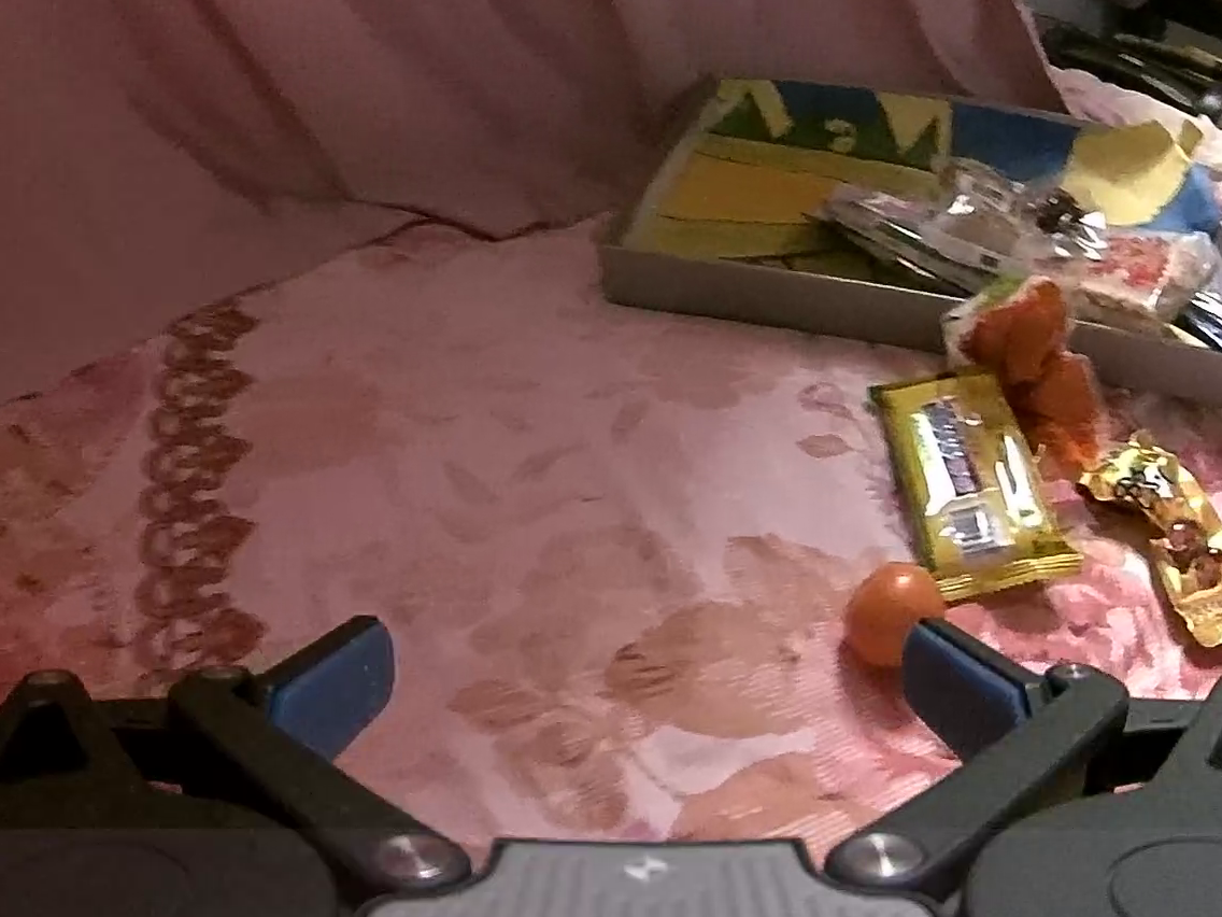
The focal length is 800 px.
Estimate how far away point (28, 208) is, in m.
0.376
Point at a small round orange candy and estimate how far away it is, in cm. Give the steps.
Location: (892, 612)
Endpoints: (854, 658), (926, 570)
Size in the image = √((926 - 854)² + (658 - 570)²) = 114 px
Real size ≈ 3.6 cm
Distance from the camera = focal length · real size / size in the image = 800 · 3.6 / 114 = 25.3 cm
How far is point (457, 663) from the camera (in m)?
0.239
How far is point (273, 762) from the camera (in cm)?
7.0
